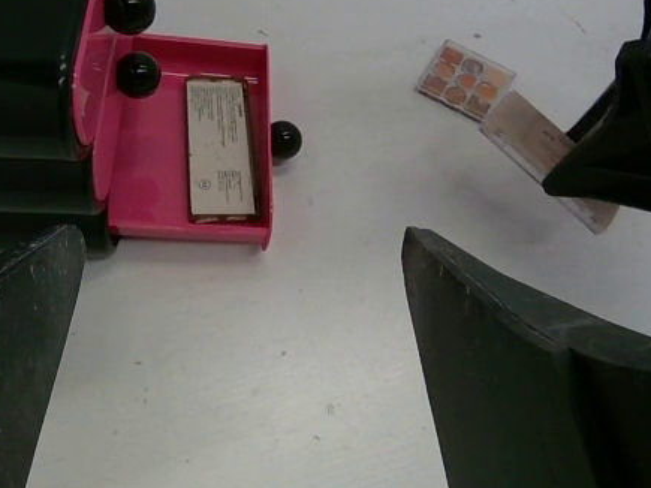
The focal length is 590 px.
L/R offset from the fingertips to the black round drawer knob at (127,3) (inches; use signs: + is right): -3
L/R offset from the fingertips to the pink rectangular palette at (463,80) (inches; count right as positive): 7
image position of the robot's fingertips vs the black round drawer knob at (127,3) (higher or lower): lower
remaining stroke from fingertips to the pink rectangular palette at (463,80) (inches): 12
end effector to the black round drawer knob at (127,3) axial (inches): 8
